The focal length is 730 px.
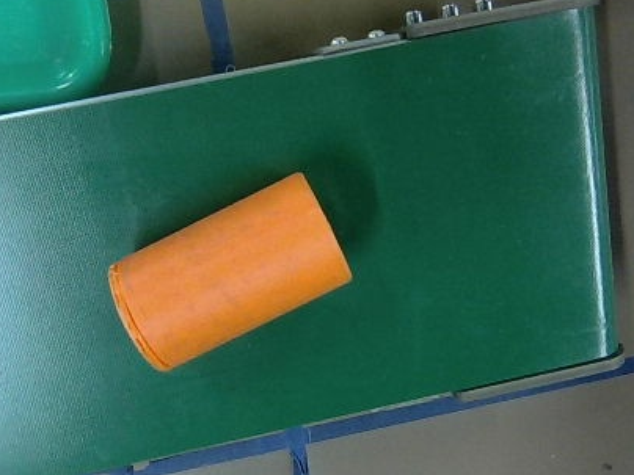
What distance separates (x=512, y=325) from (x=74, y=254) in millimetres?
184

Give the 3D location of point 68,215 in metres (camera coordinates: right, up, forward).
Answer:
(-0.096, 0.008, 0.283)

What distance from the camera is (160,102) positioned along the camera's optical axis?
27.8 cm

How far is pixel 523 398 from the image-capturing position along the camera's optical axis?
1.317 ft

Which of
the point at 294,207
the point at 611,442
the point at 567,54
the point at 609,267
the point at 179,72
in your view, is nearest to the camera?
the point at 294,207

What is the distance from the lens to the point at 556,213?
1.001 ft

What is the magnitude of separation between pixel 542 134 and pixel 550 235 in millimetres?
43

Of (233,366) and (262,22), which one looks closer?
(233,366)

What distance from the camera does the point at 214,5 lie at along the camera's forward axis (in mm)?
339

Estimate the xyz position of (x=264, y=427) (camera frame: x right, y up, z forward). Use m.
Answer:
(-0.023, -0.081, 0.309)

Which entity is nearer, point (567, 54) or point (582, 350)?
point (567, 54)

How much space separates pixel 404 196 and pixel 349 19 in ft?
0.334

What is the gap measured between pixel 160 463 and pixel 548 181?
0.242 meters

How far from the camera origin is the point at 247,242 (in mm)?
269

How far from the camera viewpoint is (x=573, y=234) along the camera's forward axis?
30.8 cm

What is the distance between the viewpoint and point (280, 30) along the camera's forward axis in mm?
345

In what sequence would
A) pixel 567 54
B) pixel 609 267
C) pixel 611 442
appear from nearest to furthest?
1. pixel 567 54
2. pixel 609 267
3. pixel 611 442

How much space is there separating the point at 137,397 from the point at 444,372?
0.131 meters

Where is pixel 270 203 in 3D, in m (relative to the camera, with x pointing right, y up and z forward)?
(-0.017, 0.013, 0.274)

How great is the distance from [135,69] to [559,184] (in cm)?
19.5

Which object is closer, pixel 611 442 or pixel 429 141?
pixel 429 141

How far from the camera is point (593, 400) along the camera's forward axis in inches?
16.03

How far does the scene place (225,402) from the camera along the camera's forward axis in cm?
30.5
